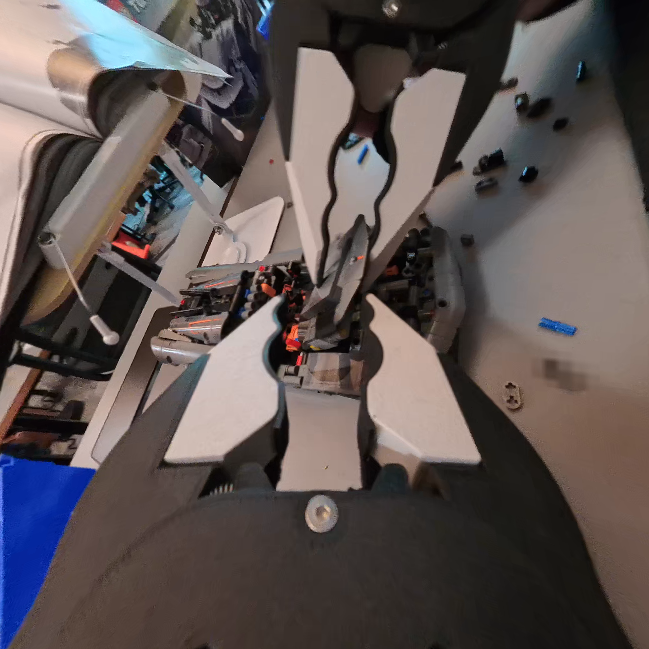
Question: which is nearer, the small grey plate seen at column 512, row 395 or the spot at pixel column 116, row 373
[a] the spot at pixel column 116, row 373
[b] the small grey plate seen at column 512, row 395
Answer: b

